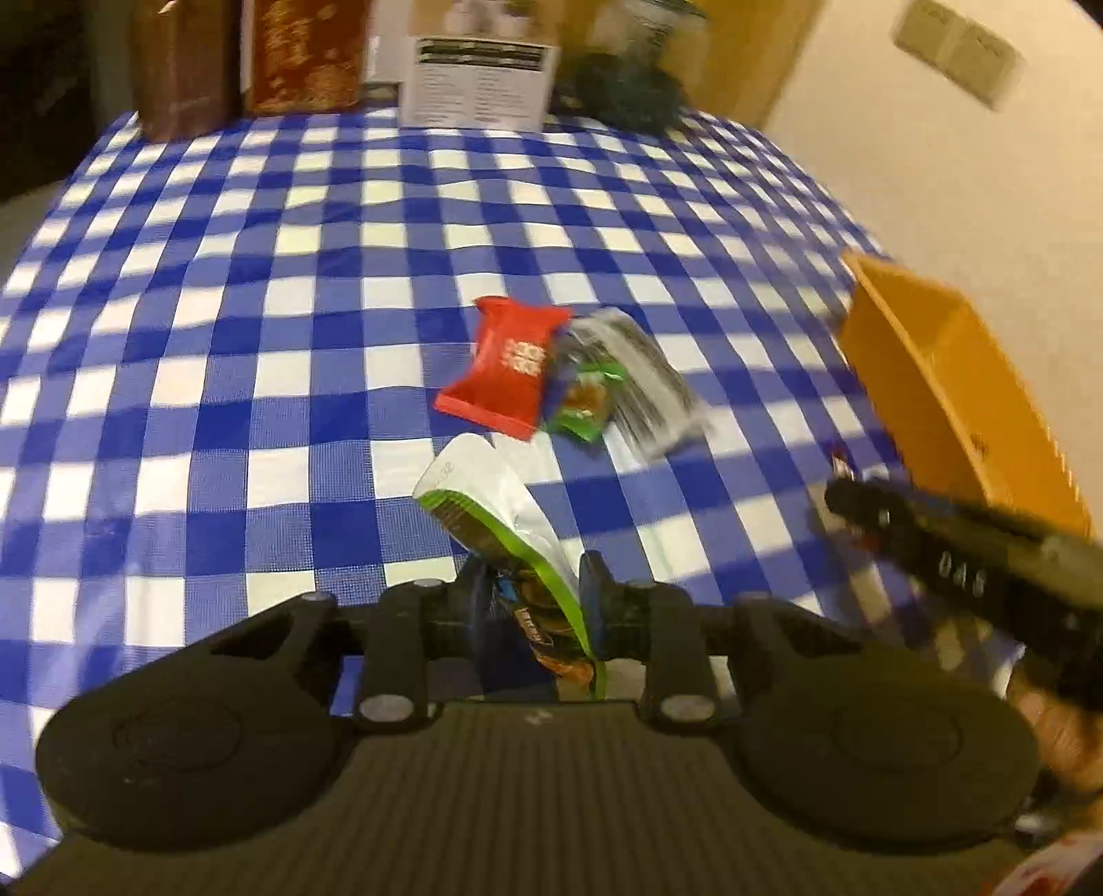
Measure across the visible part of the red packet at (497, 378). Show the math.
Physical size: about 6.2 cm
Opposite edges: (482, 423), (522, 304)
Size in the image = sqrt((522 - 482)^2 + (423 - 304)^2) = 126 px
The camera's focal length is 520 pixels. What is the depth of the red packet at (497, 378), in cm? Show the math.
Depth = focal length * physical size / size in the image = 520 * 6.2 / 126 = 25.6 cm
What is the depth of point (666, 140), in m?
0.500
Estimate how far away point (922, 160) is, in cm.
41.5
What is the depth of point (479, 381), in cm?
23.1
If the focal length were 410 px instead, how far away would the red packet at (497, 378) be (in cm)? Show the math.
Depth = focal length * physical size / size in the image = 410 * 6.2 / 126 = 20.2 cm
